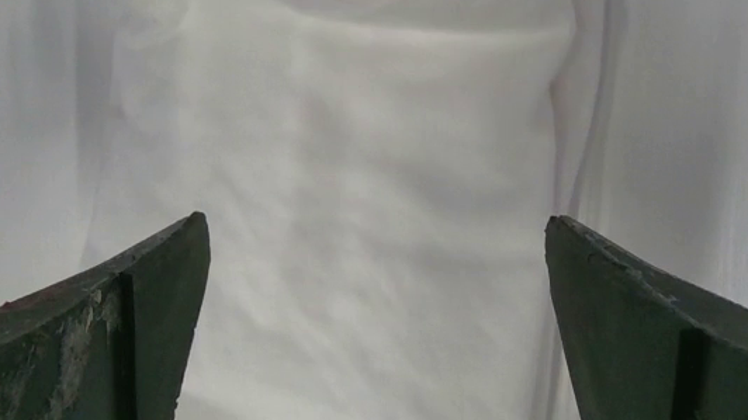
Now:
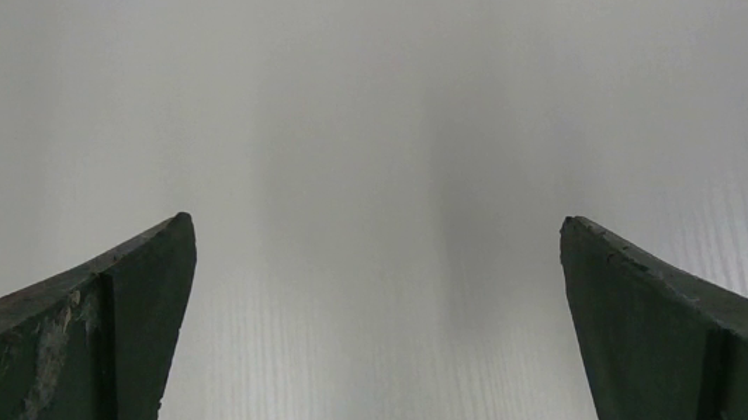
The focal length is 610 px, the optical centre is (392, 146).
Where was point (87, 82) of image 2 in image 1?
[258, 23]
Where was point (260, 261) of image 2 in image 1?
[490, 356]
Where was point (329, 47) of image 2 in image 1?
[658, 61]
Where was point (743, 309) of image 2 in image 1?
on the gripper
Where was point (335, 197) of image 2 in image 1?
hidden
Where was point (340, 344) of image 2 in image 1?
out of view
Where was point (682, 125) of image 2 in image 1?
out of view
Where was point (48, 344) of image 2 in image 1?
on the gripper
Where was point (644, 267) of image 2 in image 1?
on the gripper
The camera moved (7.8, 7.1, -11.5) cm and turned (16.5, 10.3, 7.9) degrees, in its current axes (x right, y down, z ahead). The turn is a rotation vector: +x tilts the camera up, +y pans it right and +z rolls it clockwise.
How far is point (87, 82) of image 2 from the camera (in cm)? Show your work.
Match in image 1: (258, 23)
Lens distortion: small
With the camera's turn undone = (258, 23) rotated by (-16.5, -10.3, -7.9) degrees = (135, 227)
Shift in y = 227 - 82 = 145 px
Pixels from centre = 227 - 146 = 81 px
Depth = (focal length * move down - pixels from centre * move ahead) / shift = (610 * 7.1 - 81 * (-11.5)) / 145 = (4331 - (-931.5)) / 145 = 5262.5 / 145 = 36.3 cm
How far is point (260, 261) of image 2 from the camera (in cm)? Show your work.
Match in image 1: (490, 356)
Lens distortion: small
With the camera's turn undone = (490, 356) rotated by (-16.5, -10.3, -7.9) degrees = (431, 563)
Shift in y = 563 - 261 = 302 px
Pixels from centre = 563 - 146 = 417 px
Depth = (focal length * move down - pixels from centre * move ahead) / shift = (610 * 7.1 - 417 * (-11.5)) / 302 = (4331 - (-4795.5)) / 302 = 9126.5 / 302 = 30.2 cm
